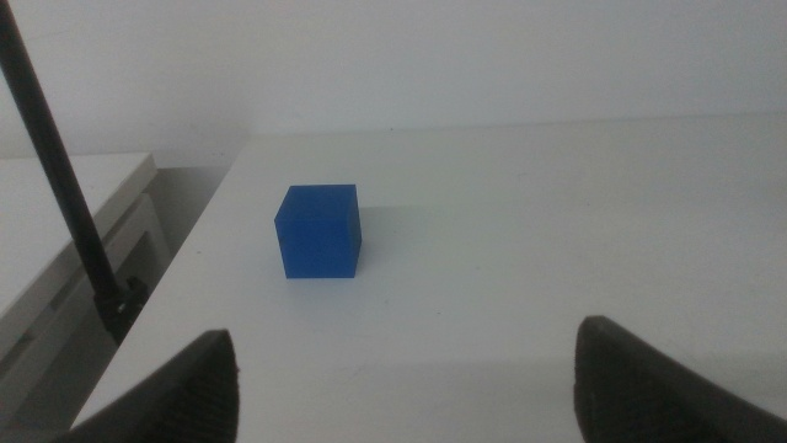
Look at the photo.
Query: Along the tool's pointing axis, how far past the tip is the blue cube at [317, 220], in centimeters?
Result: 23.9cm.
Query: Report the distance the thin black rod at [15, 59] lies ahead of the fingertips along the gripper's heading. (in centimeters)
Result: 28.1cm.
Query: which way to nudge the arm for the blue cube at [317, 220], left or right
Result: Left.
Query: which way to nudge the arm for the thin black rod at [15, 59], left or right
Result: Left.
